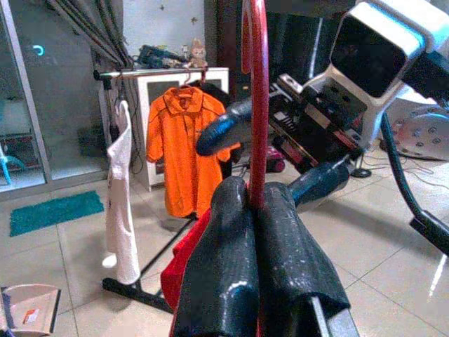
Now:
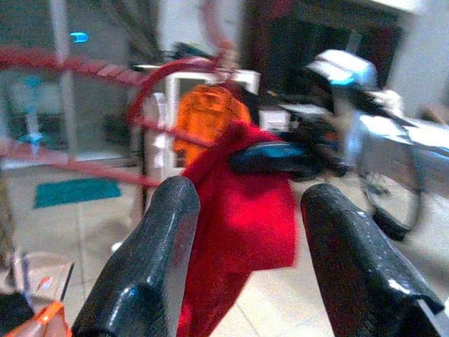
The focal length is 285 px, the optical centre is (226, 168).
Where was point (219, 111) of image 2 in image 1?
[196, 112]
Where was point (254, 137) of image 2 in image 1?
moved
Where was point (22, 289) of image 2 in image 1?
[3, 327]
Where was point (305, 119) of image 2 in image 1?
moved
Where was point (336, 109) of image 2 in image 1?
moved
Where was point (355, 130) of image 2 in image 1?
moved
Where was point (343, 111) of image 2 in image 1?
moved
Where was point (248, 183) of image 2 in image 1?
moved
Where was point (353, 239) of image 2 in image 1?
on the gripper
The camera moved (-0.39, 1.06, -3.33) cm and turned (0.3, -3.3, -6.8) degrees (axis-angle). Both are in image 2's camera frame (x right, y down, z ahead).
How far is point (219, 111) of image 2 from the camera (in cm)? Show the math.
Match in image 1: (196, 112)
Lens distortion: small
Corrected for the turn = (196, 112) rotated by (-0.3, 3.3, 6.8) degrees = (219, 112)
Shift in y = 112 − 111 = 1 px, too small to triangulate
Depth ≈ 128.7 cm
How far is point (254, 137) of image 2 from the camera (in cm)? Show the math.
Match in image 1: it moved, so can't triangulate
Depth ≈ 24.0 cm
